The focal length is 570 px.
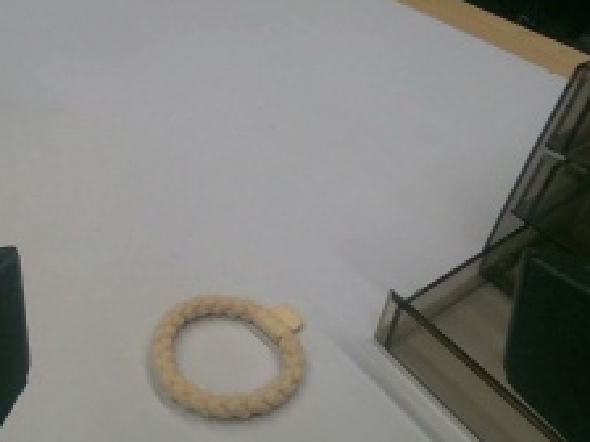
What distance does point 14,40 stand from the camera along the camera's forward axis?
0.395m

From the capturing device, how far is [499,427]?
7.86 inches

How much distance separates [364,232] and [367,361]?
0.243ft

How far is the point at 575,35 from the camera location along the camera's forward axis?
1.836 meters

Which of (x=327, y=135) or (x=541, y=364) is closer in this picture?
(x=541, y=364)

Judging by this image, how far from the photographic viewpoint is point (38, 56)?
38.2 centimetres

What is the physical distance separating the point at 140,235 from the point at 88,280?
3.5 cm

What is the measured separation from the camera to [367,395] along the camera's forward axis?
0.217 meters

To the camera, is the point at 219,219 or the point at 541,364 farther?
the point at 219,219

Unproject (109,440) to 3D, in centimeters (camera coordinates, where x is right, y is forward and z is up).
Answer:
(-6.4, 18.7, -7.6)

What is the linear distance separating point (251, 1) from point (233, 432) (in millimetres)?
386

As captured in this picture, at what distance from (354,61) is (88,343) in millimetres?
286

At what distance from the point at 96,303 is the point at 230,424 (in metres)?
0.077

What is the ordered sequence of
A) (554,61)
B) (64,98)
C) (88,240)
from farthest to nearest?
(554,61) > (64,98) > (88,240)

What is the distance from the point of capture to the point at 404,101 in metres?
0.382

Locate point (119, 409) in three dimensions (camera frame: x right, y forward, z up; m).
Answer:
(-0.063, 0.197, -0.068)

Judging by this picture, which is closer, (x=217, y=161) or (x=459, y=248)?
(x=459, y=248)

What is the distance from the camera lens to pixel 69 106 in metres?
0.338

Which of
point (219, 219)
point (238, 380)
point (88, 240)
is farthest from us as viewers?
point (219, 219)

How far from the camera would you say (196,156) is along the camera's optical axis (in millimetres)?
314

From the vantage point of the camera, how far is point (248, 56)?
40.9cm

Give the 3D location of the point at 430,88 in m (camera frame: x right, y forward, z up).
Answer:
(0.087, 0.399, 0.088)

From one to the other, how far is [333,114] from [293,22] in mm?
137
